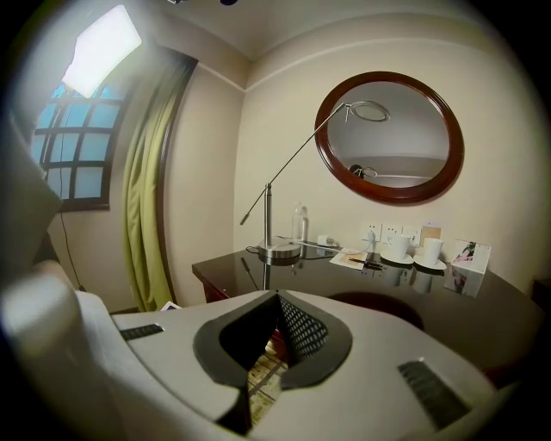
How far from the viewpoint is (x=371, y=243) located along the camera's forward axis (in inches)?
20.96

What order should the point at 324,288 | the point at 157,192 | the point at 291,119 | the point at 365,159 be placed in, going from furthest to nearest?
the point at 291,119 > the point at 157,192 > the point at 365,159 > the point at 324,288

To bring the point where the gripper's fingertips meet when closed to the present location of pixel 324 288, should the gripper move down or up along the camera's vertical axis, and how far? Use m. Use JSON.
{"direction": "down", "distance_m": 0.104}

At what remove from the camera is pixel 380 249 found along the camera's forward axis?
1.659ft

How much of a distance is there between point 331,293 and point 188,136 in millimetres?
1206

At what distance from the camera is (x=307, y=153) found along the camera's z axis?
0.705m

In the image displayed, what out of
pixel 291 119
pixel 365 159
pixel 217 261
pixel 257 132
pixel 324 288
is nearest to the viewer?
pixel 324 288

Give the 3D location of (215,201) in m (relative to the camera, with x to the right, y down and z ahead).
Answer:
(-0.475, -0.181, 1.004)

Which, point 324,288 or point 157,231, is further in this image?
point 157,231

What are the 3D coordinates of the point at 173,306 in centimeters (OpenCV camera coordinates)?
(-16.0, 13.1, 15.6)

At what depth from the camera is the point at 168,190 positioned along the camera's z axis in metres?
0.712

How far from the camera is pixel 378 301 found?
215mm

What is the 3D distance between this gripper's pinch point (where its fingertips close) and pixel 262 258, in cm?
36.9

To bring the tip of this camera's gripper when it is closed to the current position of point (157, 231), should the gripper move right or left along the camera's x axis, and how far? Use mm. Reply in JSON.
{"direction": "left", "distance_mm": 728}

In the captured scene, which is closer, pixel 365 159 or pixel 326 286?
pixel 326 286

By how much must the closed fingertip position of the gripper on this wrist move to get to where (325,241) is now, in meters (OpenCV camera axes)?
(0.260, 0.034, 0.510)

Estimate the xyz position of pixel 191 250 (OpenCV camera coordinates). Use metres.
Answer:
(-0.622, 0.197, 0.880)

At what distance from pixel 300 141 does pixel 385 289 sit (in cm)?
84.5

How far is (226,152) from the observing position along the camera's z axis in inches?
40.13

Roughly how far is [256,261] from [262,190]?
24.42 inches

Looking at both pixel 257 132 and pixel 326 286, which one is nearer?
pixel 326 286

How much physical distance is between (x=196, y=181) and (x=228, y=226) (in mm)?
460

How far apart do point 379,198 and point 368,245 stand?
0.229m

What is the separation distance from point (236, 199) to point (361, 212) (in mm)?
955

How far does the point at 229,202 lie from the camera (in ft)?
3.633

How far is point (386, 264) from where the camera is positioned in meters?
0.381

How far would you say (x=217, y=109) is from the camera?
2.833ft
